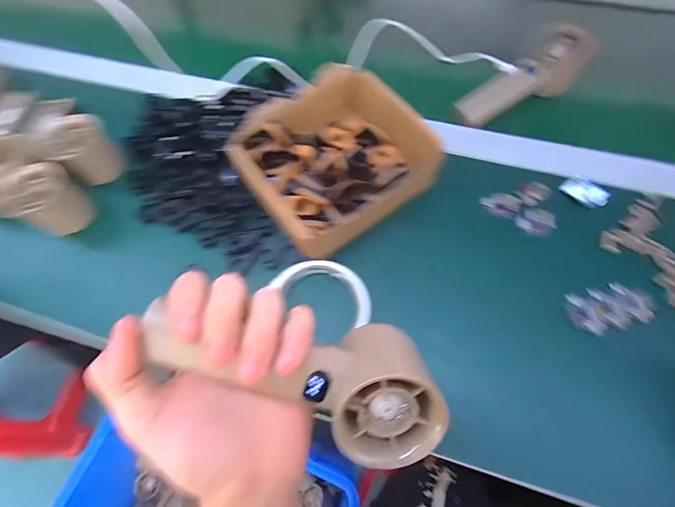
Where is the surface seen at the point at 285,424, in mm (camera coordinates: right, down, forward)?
(-28, 94, 183)

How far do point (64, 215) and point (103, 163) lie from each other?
6.8cm

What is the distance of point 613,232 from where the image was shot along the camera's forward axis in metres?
0.330

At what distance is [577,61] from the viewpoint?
37.1cm

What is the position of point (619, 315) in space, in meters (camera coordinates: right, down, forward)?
(0.250, 0.055, 0.296)

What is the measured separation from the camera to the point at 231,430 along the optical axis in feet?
0.549

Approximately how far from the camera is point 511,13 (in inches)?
29.04

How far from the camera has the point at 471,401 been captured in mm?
441

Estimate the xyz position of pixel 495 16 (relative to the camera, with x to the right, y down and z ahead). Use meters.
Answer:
(0.370, -0.555, 0.782)

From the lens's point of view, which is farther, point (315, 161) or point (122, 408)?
point (315, 161)

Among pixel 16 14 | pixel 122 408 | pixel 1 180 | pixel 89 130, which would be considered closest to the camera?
pixel 122 408

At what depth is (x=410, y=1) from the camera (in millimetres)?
968

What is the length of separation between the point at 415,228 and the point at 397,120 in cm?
16.2

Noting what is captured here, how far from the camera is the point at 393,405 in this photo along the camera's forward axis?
0.178 m

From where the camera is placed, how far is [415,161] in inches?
14.39

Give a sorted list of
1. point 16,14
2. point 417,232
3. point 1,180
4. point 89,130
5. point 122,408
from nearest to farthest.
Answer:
point 122,408 < point 1,180 < point 89,130 < point 417,232 < point 16,14

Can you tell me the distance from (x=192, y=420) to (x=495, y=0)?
997mm

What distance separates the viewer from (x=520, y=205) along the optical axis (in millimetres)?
343

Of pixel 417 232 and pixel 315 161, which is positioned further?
pixel 417 232

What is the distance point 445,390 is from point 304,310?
36.3 cm

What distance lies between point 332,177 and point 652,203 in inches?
12.82

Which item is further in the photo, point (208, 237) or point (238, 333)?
point (208, 237)

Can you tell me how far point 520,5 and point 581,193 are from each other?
2.036 feet
